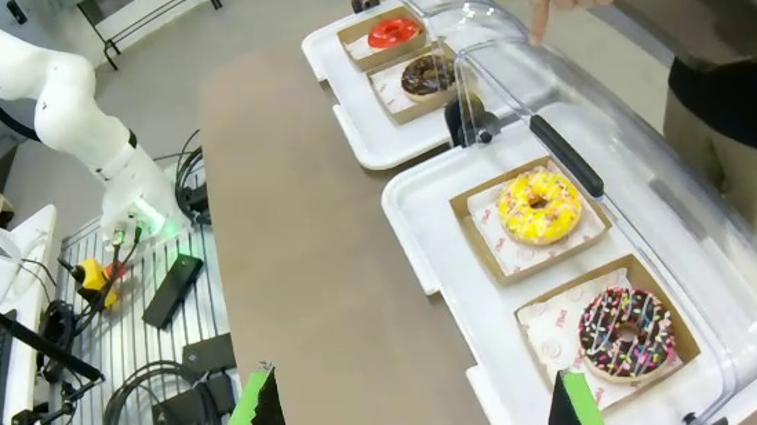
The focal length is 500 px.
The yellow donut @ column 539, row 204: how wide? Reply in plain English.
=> The span of the yellow donut @ column 539, row 204 from edge to edge is 9.4 centimetres.
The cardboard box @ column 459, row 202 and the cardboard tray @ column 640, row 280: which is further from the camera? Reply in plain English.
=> Seen from the camera, of the cardboard box @ column 459, row 202 and the cardboard tray @ column 640, row 280 the further one is the cardboard box.
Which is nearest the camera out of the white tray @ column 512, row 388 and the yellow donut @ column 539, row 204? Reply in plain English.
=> Looking at the white tray @ column 512, row 388 and the yellow donut @ column 539, row 204, what sits nearer the lens is the white tray.
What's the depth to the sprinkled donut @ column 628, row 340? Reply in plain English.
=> The sprinkled donut @ column 628, row 340 sits 42.4 centimetres from the camera.
